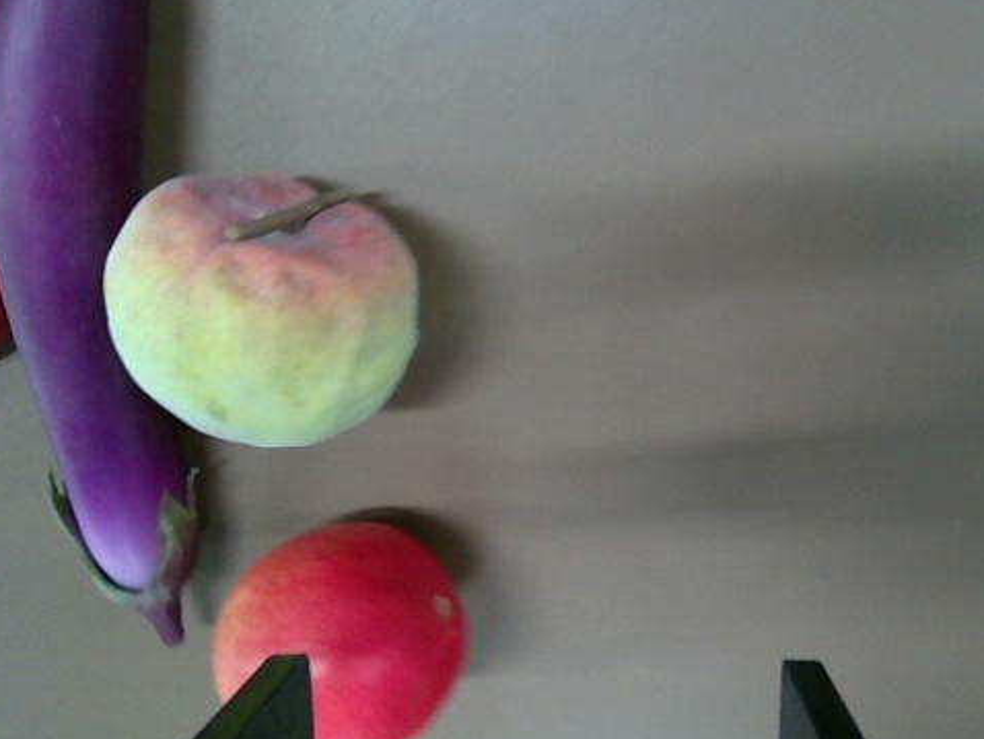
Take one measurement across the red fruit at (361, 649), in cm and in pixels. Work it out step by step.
Physical size ≈ 7.6 cm
Endpoints: (249, 570), (442, 707)
Size in the image = √((442 − 249)² + (707 − 570)²) = 237 px
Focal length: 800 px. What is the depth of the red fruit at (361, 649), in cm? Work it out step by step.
Distance from the camera = focal length × physical size ÷ size in the image = 800 × 7.6 ÷ 237 = 25.7 cm
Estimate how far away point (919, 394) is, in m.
0.254
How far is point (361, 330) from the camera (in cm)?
20.6
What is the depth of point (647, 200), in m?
0.242
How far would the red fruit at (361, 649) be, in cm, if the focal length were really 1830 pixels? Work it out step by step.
Distance from the camera = focal length × physical size ÷ size in the image = 1830 × 7.6 ÷ 237 = 58.7 cm
